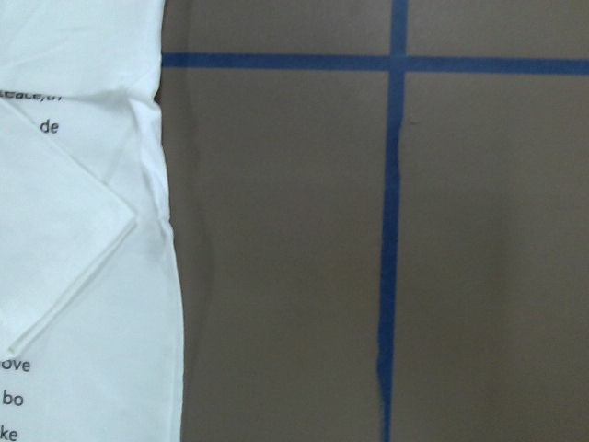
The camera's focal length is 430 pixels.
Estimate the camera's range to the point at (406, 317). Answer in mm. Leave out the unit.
256
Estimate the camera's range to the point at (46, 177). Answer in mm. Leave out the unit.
277
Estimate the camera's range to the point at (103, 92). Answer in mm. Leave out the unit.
276
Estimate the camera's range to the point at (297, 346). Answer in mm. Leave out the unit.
261
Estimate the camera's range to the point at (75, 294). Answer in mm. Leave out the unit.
271
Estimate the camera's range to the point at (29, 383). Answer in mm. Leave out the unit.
272
